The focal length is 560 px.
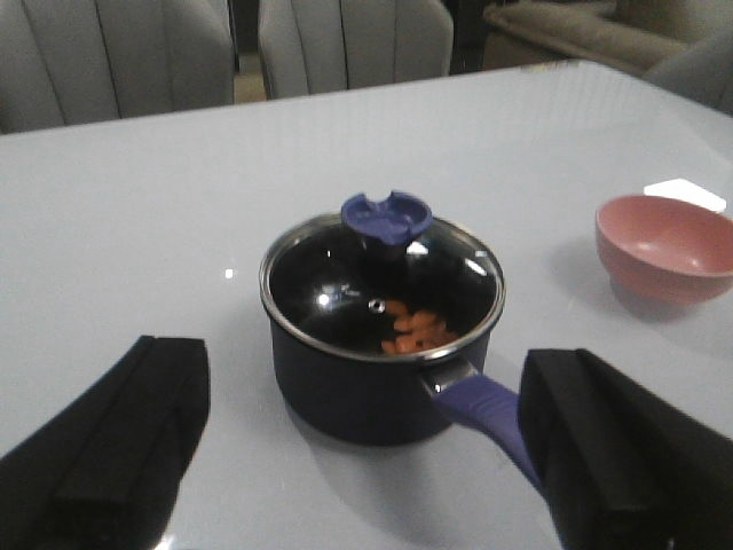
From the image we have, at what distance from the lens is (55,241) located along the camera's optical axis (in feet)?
1.855

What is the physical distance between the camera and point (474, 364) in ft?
1.191

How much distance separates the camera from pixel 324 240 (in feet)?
1.403

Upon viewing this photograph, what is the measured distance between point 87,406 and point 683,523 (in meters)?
0.084

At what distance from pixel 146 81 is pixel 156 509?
125.2 cm

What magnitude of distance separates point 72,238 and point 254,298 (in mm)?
217

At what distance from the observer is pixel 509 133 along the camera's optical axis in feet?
2.683

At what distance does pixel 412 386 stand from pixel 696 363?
255mm

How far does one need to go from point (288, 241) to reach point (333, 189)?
26.3 centimetres

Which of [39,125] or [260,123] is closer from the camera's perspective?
[260,123]

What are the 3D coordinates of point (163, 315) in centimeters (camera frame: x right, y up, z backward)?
(-17.3, -5.6, -47.8)

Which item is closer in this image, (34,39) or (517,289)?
(517,289)

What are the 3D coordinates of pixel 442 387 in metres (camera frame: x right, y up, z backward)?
(0.043, -0.080, -0.325)

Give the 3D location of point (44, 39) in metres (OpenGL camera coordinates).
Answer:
(-0.612, 0.397, -1.071)

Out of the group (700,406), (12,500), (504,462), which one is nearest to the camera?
(12,500)

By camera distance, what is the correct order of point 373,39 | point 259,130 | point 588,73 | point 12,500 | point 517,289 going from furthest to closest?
point 373,39 > point 588,73 > point 259,130 > point 517,289 > point 12,500

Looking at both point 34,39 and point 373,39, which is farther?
point 373,39

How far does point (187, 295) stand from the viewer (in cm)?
49.9

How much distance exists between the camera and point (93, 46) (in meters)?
1.135

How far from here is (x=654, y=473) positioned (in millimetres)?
78

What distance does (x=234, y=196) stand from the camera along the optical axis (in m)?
0.648

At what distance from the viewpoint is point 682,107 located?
0.924 meters

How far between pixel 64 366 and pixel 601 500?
0.446 metres
